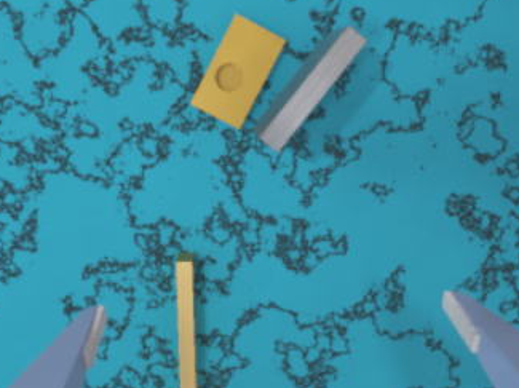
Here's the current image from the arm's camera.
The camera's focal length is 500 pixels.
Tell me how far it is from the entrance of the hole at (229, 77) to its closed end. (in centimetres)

0.6 cm.

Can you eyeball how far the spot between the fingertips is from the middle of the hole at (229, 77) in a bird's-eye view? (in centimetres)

5.4 cm.

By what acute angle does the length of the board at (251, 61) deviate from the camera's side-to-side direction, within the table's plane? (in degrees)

62°.

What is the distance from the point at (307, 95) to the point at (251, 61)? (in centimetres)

6.3 cm.

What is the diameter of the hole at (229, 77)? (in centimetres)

1.9 cm.

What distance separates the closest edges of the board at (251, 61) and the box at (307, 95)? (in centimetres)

0.8 cm.

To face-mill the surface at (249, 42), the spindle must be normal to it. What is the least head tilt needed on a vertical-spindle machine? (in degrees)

0°.

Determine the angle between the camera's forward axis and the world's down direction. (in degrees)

14°.

